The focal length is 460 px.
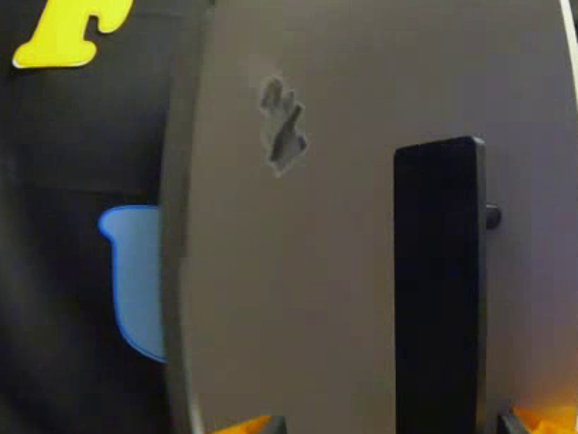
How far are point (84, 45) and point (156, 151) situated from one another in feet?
0.969

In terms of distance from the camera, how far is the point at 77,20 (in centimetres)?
76.8

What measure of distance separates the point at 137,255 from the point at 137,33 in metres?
0.478

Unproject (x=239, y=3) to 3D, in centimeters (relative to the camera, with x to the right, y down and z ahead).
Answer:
(-4.6, -18.3, 31.3)

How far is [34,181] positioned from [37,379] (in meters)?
0.412

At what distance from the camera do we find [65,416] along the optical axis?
729 millimetres

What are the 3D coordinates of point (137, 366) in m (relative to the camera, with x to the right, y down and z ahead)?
(-0.295, 0.311, 0.776)

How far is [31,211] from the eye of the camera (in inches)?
29.32

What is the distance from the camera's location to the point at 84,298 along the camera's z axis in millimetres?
764

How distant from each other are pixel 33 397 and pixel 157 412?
0.257m

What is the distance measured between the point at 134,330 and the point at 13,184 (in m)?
0.378

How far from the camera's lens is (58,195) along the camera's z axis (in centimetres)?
75.9

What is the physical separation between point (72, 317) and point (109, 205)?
0.792ft

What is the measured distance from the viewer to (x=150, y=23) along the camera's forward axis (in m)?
0.801

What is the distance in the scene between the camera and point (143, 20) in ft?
2.621

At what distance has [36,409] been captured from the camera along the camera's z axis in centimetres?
71.2

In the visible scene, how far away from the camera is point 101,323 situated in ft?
2.518

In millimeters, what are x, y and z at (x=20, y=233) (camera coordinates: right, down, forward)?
(-506, 37, 737)
